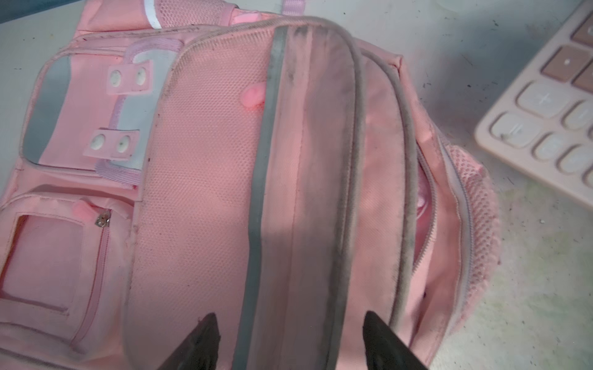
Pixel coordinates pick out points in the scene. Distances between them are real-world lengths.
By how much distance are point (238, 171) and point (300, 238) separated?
0.055 metres

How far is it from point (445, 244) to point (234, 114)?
162 mm

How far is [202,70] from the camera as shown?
0.145 m

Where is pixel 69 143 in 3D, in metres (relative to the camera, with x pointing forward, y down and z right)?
(0.207, -0.056, -0.220)

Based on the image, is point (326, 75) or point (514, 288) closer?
point (326, 75)

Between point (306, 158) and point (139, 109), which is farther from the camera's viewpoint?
point (139, 109)

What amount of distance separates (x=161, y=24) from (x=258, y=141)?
0.193 metres

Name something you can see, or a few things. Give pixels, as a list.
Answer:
- cream calculator (545, 112)

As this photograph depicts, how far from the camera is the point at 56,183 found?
209mm

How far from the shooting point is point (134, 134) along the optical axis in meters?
0.189

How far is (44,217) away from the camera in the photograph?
197 mm

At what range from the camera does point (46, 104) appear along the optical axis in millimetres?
223

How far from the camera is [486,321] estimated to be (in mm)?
190

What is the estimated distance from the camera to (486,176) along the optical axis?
151 mm

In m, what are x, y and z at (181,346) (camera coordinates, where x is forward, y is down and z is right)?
(0.072, 0.047, -0.037)

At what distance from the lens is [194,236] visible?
0.128 metres

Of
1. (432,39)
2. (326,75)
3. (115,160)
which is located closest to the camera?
(326,75)

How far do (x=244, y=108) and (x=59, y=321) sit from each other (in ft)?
0.788
